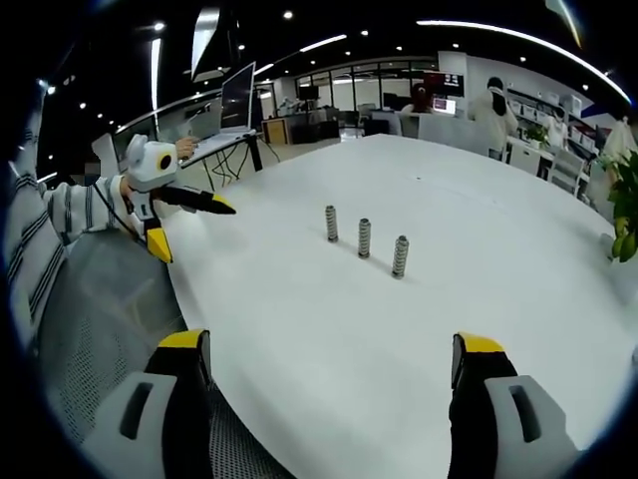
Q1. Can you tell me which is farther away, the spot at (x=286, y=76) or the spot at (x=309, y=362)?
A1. the spot at (x=286, y=76)

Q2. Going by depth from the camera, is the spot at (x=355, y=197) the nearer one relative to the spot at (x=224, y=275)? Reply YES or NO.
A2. NO

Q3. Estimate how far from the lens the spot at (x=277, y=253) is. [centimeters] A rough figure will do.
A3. around 32cm

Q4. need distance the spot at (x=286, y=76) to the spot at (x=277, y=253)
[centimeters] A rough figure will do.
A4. around 677cm

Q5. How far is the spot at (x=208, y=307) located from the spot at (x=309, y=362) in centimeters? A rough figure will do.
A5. around 16cm

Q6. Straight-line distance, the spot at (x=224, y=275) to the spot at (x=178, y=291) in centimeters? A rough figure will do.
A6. around 9cm

